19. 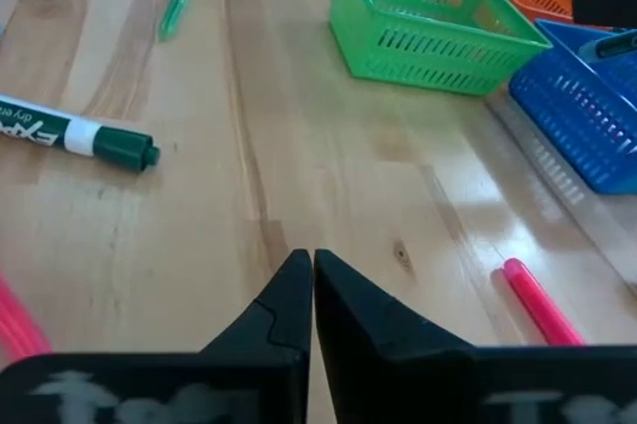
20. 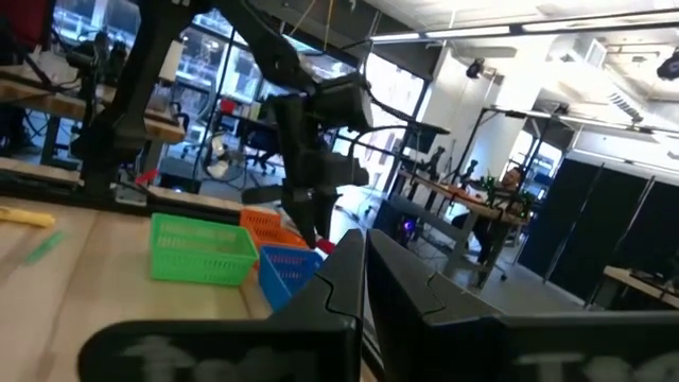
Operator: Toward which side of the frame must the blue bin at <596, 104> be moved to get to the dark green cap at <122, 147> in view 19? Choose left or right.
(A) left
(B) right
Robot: (A) left
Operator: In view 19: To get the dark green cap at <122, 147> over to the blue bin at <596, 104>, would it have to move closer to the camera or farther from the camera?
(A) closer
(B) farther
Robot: (B) farther
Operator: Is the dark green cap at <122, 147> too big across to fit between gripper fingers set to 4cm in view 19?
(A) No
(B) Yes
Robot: (A) No
